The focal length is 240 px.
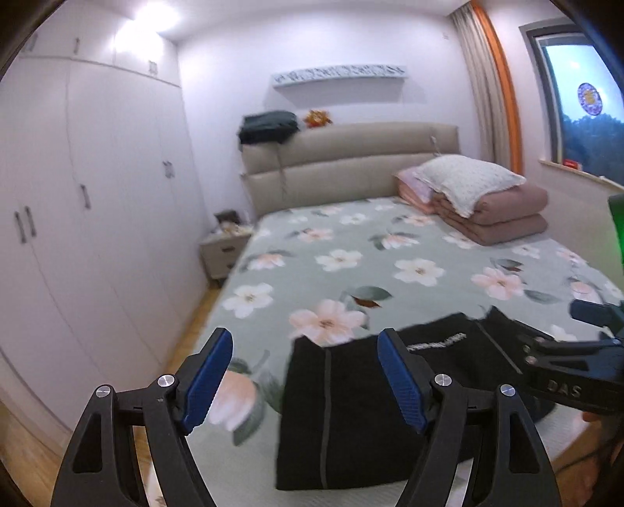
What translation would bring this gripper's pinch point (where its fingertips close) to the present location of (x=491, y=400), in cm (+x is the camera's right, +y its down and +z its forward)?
(8.0, 2.4, -6.1)

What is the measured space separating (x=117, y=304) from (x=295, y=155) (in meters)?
1.641

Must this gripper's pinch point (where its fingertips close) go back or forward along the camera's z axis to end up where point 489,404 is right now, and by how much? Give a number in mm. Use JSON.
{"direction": "back", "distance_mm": 62}

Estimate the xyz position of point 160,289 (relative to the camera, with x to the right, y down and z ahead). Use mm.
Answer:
(-1013, 166, 1419)

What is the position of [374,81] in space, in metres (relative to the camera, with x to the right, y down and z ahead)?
(0.585, -1.639, 1.632)

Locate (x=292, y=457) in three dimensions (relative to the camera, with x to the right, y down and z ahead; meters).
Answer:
(-0.020, 0.243, 0.234)

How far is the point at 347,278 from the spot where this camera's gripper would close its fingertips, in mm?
738

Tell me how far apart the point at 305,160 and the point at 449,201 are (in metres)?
1.157

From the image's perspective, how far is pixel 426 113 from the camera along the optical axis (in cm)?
171.5

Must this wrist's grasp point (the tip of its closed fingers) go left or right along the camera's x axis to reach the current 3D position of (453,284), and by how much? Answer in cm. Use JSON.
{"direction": "right", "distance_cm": 49.0}

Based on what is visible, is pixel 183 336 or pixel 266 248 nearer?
pixel 266 248

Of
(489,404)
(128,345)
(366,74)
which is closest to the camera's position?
(489,404)

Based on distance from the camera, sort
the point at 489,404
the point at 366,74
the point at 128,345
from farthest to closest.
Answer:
the point at 366,74, the point at 128,345, the point at 489,404

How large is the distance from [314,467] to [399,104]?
239.9 centimetres

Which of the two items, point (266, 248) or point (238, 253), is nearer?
point (266, 248)

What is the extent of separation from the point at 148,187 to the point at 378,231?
152.5 cm

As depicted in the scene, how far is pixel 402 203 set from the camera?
5.417 ft

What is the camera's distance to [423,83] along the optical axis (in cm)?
158.0

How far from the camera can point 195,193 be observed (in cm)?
200.1

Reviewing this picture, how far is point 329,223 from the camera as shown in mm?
1462

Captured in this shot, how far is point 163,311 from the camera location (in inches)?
55.76

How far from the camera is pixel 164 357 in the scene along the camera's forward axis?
132.0cm

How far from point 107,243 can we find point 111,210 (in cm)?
19.7

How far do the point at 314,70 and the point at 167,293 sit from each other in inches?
83.14

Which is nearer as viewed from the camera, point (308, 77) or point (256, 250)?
point (256, 250)

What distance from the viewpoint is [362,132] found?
5.599ft

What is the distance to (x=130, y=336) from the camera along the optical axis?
1069mm
